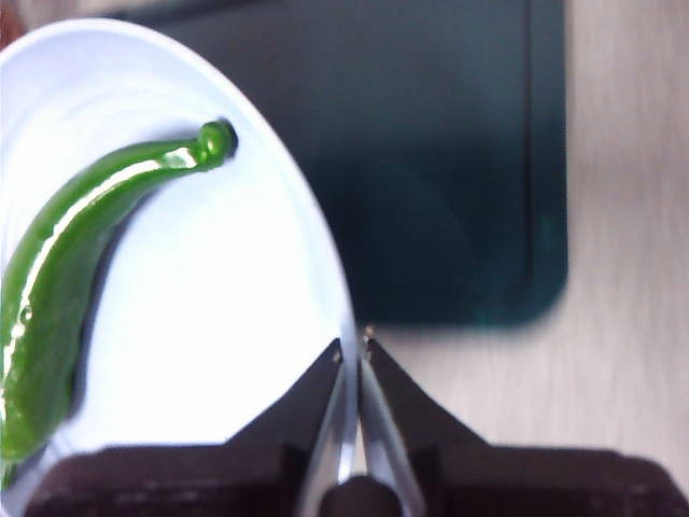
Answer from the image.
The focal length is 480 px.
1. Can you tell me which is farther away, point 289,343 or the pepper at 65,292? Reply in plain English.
The pepper at 65,292 lies farther out.
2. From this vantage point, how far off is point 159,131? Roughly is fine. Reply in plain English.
Maybe 16 cm.
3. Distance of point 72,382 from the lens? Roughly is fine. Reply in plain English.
The camera is 19 cm from point 72,382.
